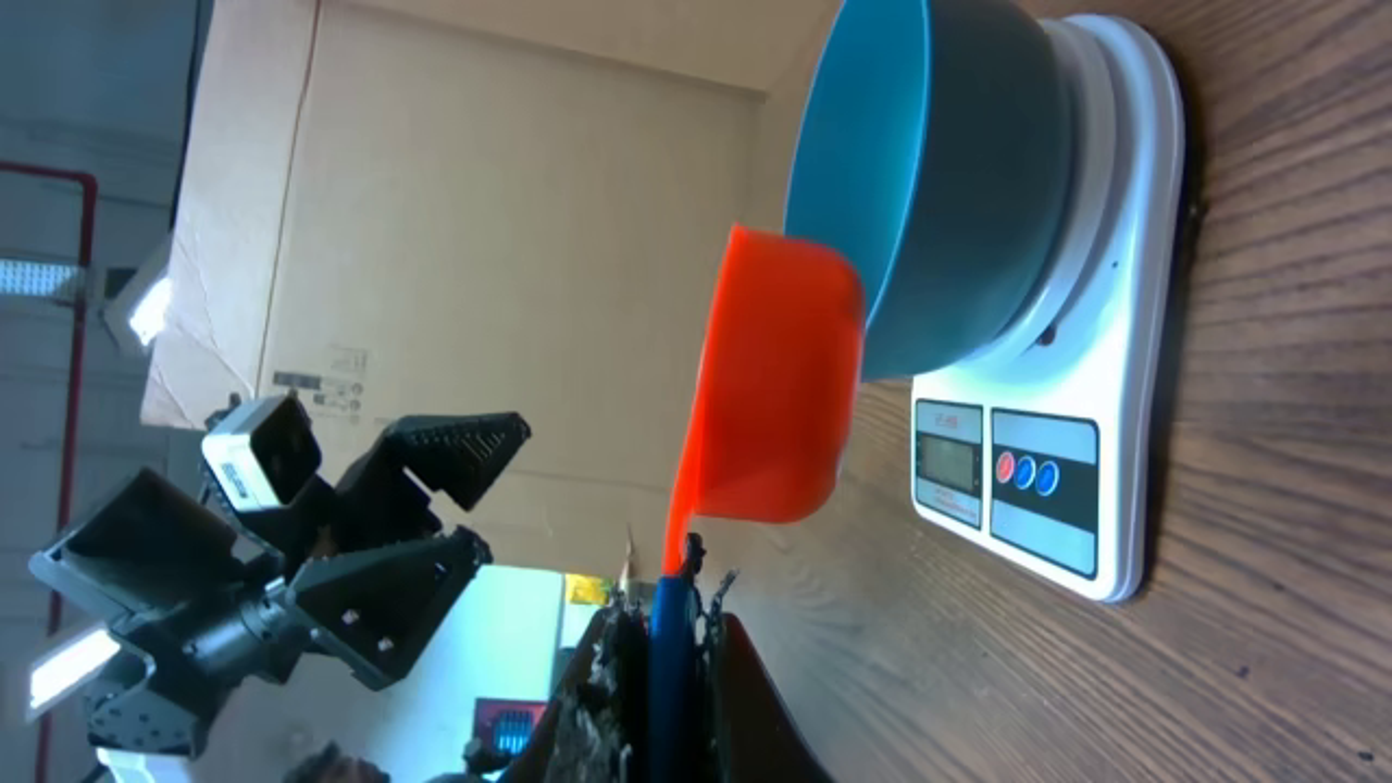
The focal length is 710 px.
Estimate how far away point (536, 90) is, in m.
1.025
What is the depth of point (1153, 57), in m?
0.239
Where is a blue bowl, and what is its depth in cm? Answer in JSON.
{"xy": [936, 140], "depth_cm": 20.6}
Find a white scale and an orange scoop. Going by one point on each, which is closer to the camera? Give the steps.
White scale: pixel (1032, 414), depth ≈ 27.6 cm
Orange scoop: pixel (779, 355), depth ≈ 12.8 cm
Depths: 12.8 < 27.6
Answer: orange scoop
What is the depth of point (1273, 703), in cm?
19.1
